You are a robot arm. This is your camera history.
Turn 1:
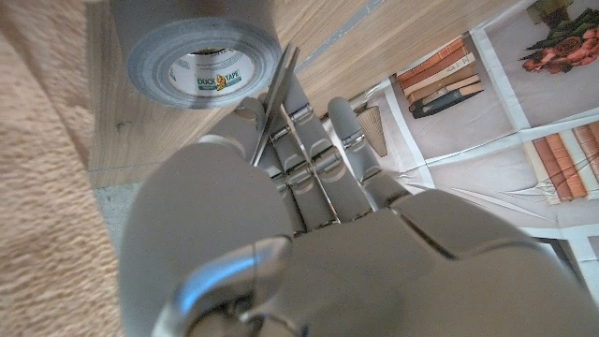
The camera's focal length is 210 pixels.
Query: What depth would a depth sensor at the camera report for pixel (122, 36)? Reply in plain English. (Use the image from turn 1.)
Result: It's roughly 15.1 cm from the lens.
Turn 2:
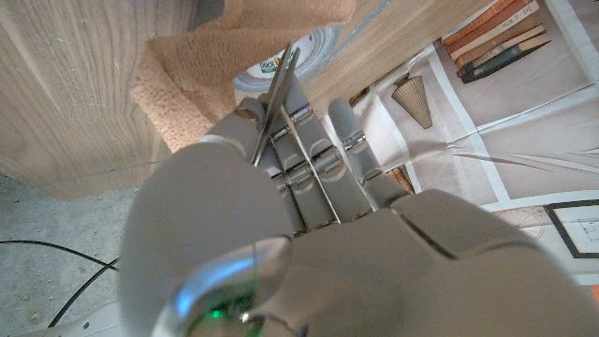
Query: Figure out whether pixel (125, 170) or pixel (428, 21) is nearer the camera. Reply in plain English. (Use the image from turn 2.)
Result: Pixel (428, 21) is closer.
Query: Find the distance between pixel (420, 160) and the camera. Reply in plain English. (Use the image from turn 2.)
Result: 53.9 cm or so.
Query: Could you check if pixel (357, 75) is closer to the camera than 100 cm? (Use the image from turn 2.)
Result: Yes.
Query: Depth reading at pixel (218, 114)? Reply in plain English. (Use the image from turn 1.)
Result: Looks like 40.2 cm.
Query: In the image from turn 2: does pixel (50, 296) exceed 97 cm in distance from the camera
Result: No.
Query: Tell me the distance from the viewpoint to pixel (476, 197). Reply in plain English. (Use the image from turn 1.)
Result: Depth: 41.4 cm.
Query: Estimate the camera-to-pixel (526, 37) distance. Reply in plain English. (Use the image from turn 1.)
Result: Roughly 33.9 cm.
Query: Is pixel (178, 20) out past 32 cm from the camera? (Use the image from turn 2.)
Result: No.
